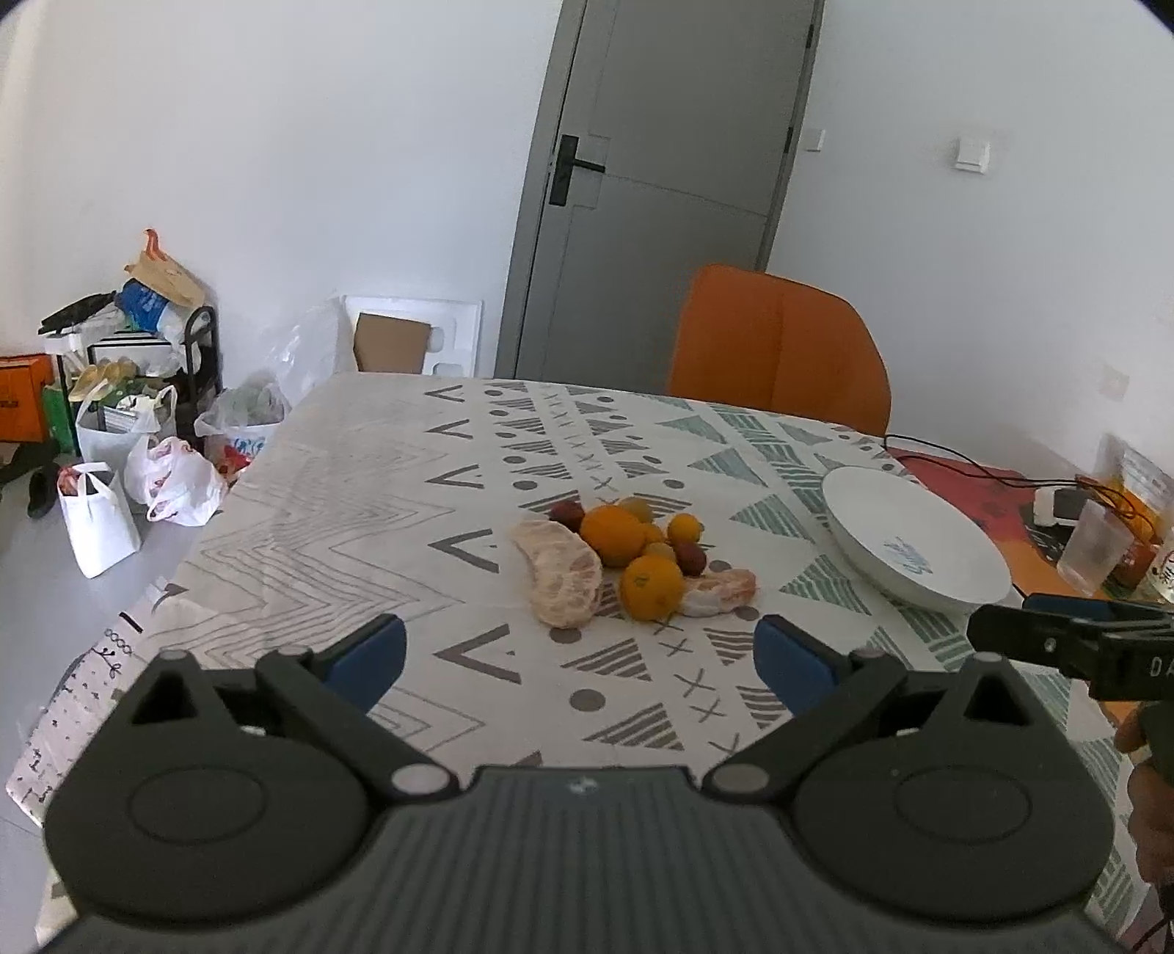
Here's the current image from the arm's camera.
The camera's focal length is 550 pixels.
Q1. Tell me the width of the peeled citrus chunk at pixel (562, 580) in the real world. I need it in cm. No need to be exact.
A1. Approximately 4cm.

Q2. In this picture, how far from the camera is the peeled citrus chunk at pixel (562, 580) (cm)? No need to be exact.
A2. Approximately 32cm.

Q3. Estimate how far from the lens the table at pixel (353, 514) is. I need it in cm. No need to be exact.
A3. Approximately 35cm.

